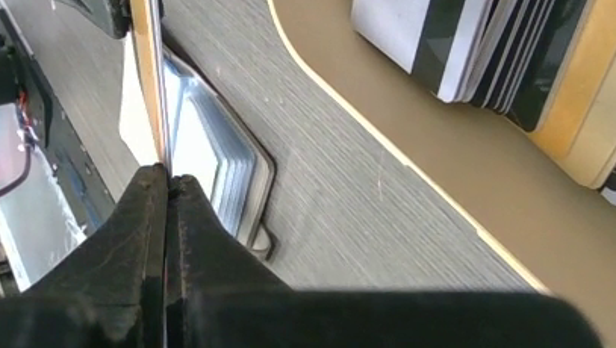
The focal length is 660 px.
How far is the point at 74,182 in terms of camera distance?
620mm

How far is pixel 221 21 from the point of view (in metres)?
0.321

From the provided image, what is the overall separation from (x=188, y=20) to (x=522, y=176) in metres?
0.227

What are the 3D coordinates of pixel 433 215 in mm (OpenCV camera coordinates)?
(42, 14, 240)

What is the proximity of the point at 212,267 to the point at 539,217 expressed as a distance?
0.331 feet

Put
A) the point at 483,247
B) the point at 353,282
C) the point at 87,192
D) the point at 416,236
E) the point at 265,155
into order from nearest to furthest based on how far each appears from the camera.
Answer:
the point at 483,247, the point at 416,236, the point at 353,282, the point at 265,155, the point at 87,192

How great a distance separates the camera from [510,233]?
0.163 metres

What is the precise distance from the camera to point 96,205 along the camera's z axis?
1.931ft

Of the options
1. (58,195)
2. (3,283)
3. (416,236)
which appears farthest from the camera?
(3,283)

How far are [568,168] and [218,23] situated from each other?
0.653 ft

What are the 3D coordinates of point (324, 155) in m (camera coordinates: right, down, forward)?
(0.006, -0.008, 0.281)

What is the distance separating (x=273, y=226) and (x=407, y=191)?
10.0 centimetres

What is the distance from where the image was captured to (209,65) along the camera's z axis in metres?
0.342

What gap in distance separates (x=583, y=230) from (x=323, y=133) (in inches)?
5.09

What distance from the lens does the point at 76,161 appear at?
1.983 ft

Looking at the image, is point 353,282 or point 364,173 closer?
point 364,173

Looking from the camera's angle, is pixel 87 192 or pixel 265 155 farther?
pixel 87 192

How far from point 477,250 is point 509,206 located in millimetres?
62

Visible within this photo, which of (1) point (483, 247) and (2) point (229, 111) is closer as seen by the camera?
(1) point (483, 247)

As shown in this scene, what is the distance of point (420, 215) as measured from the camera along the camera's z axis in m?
0.245

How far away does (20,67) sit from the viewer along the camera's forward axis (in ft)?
2.186

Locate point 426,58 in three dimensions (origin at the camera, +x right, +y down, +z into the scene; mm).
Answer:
(32, -32, 189)

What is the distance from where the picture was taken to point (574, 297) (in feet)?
0.504
